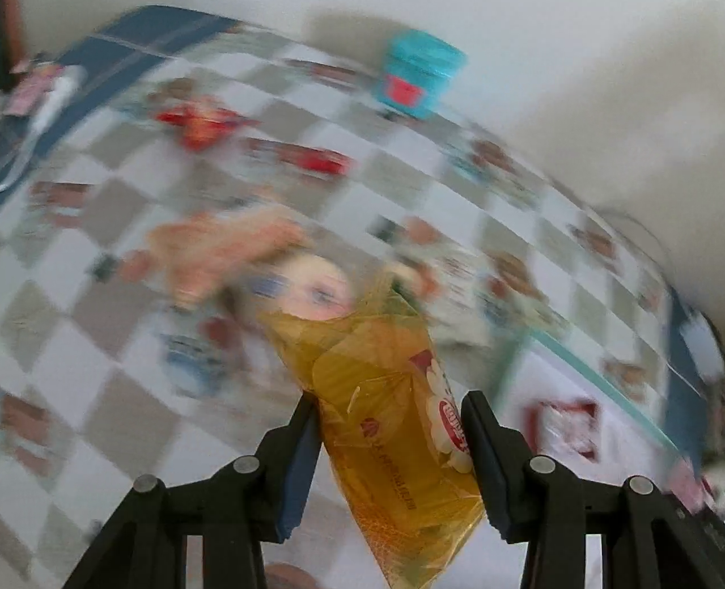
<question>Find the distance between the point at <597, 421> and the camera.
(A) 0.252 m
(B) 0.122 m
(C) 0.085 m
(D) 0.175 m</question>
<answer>A</answer>
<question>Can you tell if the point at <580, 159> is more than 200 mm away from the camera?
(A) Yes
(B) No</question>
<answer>A</answer>
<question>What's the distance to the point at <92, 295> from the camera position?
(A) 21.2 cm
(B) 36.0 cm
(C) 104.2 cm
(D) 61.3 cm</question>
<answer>A</answer>
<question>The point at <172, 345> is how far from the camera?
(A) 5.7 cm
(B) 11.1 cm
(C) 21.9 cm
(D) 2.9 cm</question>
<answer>C</answer>
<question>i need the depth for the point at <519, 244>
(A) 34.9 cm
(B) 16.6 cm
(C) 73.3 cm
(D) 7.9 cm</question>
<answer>A</answer>
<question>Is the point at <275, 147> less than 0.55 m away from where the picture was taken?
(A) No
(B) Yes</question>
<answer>B</answer>
